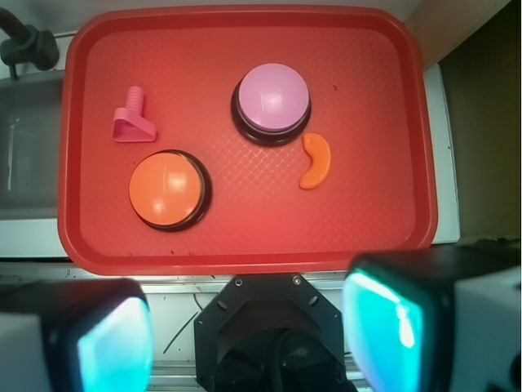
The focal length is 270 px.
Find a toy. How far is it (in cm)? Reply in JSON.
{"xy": [134, 121], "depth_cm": 26.3}
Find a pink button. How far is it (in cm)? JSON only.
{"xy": [272, 100], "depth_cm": 26.4}
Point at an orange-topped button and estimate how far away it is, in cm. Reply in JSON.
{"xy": [166, 189], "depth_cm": 25.5}
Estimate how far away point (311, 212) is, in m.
0.293
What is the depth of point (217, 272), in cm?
27.4
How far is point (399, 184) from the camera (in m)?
0.299
